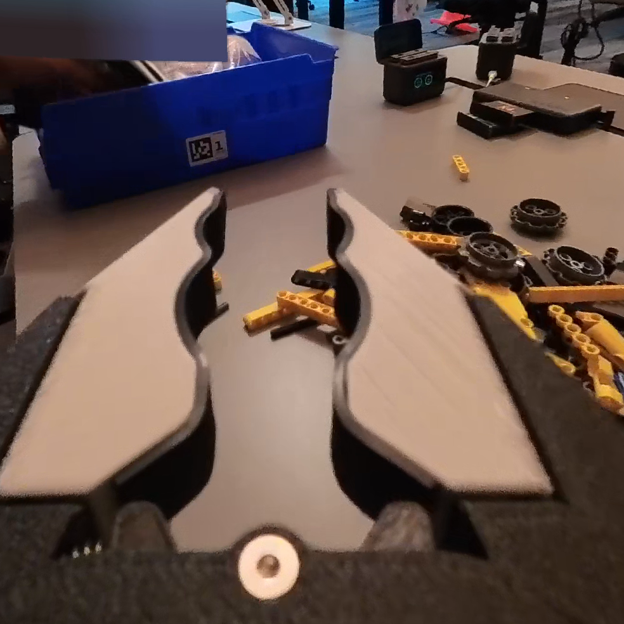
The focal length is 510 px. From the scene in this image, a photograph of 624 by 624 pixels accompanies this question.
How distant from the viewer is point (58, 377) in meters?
0.078

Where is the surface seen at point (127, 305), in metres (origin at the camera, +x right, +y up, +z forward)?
(-0.034, 0.002, 0.092)

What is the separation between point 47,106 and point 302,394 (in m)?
0.311

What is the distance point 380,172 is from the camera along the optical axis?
1.598ft

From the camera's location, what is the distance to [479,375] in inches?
3.26

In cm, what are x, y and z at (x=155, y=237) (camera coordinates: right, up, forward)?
(-3.4, 1.7, 10.9)

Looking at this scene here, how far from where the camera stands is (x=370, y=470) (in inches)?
3.01

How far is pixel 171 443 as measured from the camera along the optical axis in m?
0.070

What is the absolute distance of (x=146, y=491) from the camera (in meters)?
0.068

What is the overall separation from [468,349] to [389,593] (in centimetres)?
4.2

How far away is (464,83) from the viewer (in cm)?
69.3

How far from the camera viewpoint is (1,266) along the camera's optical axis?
139.7 cm

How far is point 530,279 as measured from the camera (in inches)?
13.17

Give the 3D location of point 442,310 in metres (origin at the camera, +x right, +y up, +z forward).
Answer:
(0.023, 0.001, 0.094)
